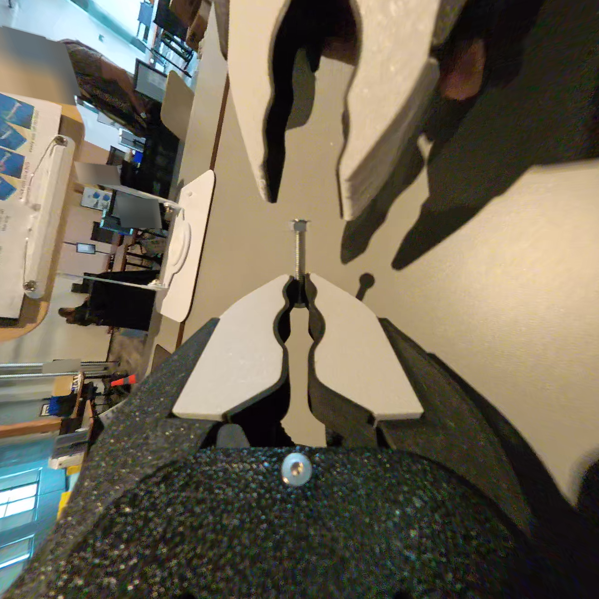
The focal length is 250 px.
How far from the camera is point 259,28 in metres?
0.092

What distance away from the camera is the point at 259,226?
0.252 m

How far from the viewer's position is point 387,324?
0.314 ft

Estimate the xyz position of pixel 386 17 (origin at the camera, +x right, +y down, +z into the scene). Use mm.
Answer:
(26, -83, 74)

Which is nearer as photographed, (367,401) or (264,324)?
(367,401)

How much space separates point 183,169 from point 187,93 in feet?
5.485

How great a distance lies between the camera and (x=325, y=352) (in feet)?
0.270

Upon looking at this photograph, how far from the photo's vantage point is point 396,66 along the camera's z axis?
0.077 meters

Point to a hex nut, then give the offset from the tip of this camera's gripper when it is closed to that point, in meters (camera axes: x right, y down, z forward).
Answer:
[300, 224], offset (0.000, -0.024, -0.030)

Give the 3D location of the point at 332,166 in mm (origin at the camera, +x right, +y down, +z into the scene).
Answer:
(25, -101, 191)

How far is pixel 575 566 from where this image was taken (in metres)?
0.081

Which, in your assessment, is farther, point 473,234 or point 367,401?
point 473,234

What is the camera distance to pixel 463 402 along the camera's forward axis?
67 mm

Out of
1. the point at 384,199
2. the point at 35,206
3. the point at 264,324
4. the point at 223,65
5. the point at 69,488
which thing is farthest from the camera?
the point at 69,488

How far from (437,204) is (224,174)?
293 millimetres

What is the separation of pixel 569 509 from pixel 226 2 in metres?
0.216

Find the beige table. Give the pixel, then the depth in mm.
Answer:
[486,291], 110 mm

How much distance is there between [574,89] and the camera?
0.324 ft

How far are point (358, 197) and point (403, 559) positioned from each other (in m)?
0.105
